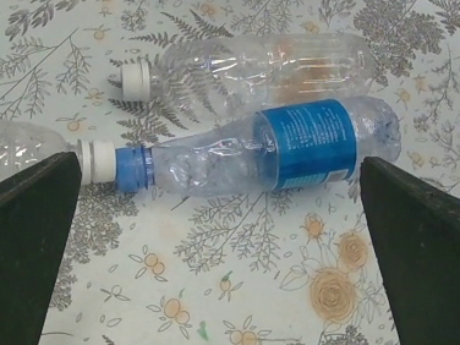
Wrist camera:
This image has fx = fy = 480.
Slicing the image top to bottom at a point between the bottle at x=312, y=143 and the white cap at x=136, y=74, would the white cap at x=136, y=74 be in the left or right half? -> left
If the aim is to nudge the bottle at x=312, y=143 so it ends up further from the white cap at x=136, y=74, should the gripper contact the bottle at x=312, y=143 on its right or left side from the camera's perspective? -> left
